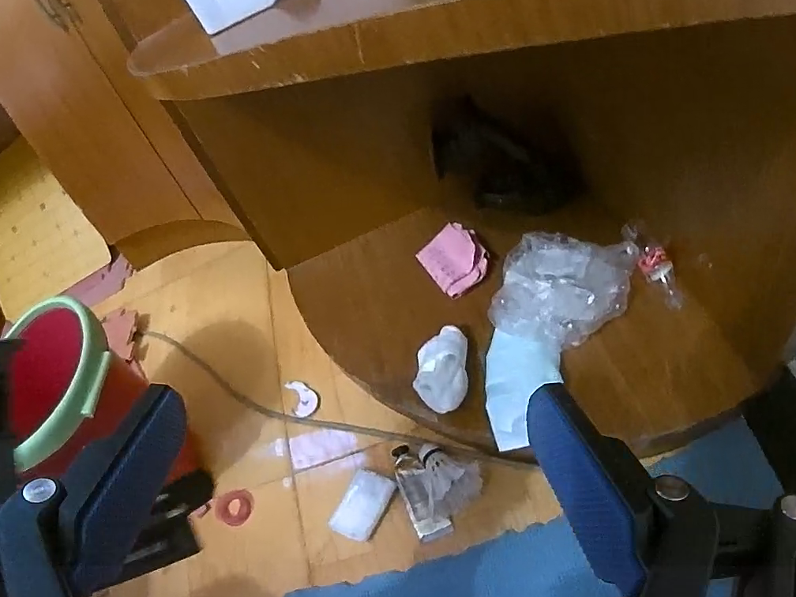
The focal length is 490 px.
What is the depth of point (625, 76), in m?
0.329
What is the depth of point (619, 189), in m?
0.436
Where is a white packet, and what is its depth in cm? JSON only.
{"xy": [362, 505], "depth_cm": 47.8}
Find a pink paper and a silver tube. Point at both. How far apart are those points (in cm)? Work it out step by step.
Pink paper: at (453, 260), depth ≈ 50.0 cm
Silver tube: at (422, 497), depth ≈ 46.4 cm
Offset across the image ≈ 25.0 cm
Depth offset = 50.0 − 46.4 = 3.6 cm
Straight-line distance = √(offset across the image² + depth offset²) = √(25.0² + 3.6²) = 25.3 cm
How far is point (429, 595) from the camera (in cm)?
39.0
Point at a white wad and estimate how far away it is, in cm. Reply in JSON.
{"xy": [443, 368], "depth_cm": 39.5}
